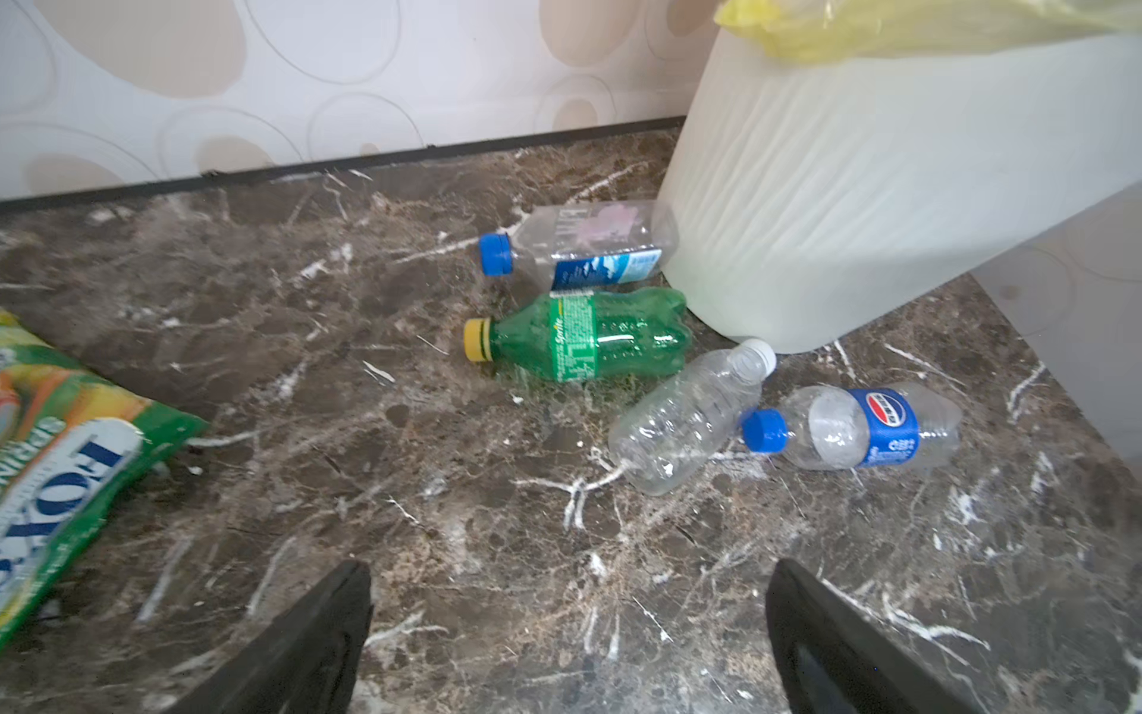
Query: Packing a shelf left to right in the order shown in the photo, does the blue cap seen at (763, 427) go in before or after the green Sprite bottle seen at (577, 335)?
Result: after
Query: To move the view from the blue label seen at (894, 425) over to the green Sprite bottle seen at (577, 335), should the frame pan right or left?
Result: left
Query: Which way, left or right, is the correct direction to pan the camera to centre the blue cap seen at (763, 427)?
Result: right
